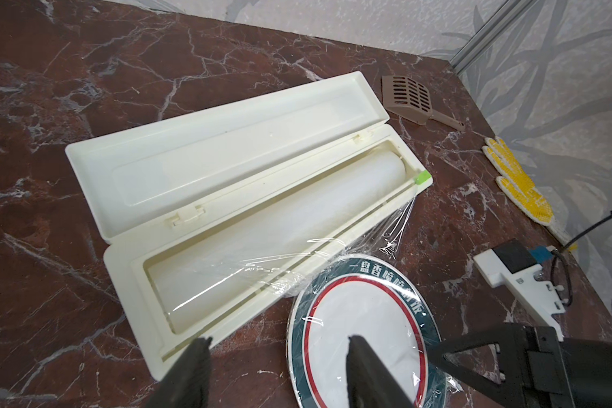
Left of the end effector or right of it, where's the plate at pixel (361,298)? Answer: I'm going with right.
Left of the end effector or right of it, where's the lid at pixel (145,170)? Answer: I'm going with left.
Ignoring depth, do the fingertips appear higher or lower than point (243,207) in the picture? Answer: In the picture, the fingertips appear lower than point (243,207).
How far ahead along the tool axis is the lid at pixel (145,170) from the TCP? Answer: Close to 14.2 centimetres.
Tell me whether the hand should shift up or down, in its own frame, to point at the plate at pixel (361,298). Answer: It's down.
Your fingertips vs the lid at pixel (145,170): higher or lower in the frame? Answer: In the frame, the fingertips appear lower than the lid at pixel (145,170).
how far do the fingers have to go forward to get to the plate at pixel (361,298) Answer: Around 16.7 centimetres to go.
